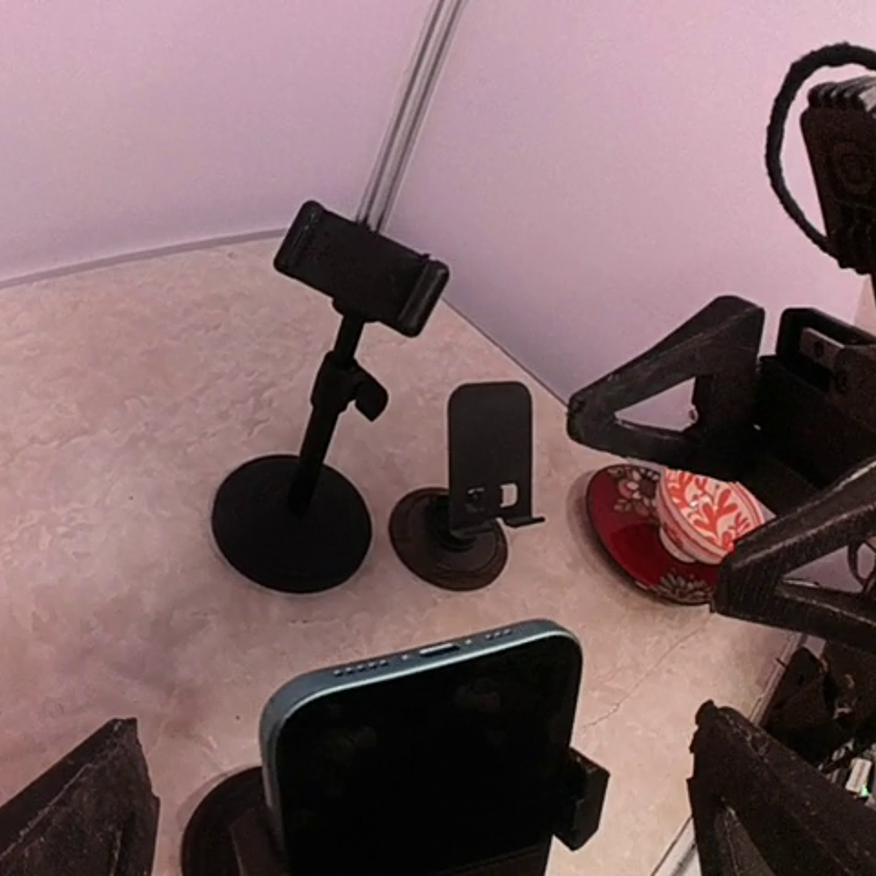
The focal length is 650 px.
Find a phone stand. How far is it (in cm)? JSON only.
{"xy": [480, 460], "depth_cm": 42.2}
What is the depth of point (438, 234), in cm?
82.0
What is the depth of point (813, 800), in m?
0.061
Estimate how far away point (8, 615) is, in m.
0.324
